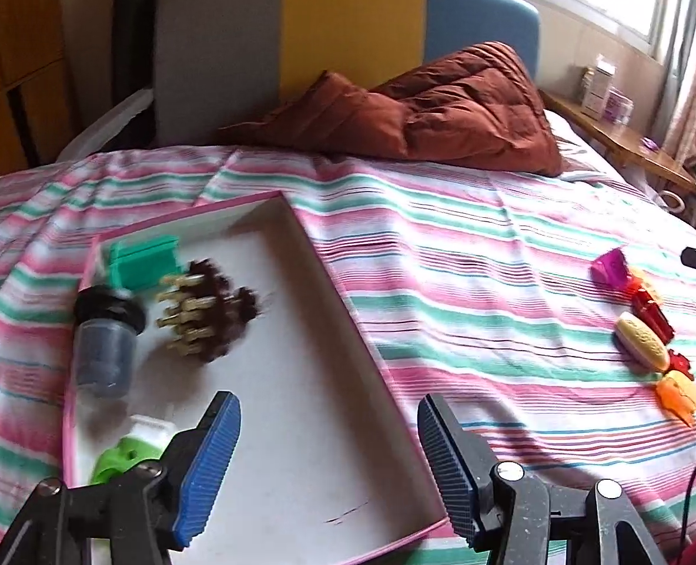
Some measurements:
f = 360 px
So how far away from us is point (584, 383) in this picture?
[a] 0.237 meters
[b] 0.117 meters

a

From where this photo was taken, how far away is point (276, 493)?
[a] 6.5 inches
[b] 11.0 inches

a

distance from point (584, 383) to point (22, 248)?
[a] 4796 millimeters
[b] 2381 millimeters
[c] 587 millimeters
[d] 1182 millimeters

c

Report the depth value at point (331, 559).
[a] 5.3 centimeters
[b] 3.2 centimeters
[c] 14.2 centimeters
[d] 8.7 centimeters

c

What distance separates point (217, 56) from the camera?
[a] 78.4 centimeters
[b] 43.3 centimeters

a

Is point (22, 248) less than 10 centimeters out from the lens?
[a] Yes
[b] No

b

